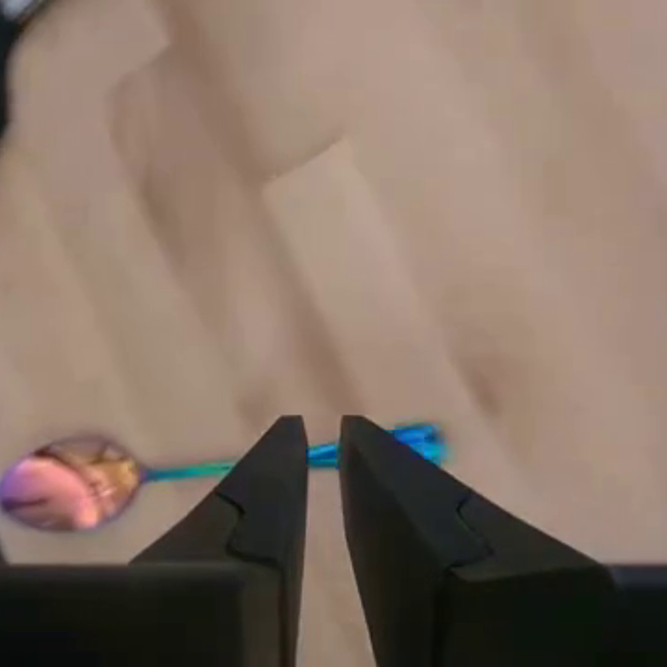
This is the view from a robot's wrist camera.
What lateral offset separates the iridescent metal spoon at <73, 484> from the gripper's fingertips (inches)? left by 4.0 in
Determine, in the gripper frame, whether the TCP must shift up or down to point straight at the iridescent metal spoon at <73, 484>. down
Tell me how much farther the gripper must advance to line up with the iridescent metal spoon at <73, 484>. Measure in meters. 0.135 m
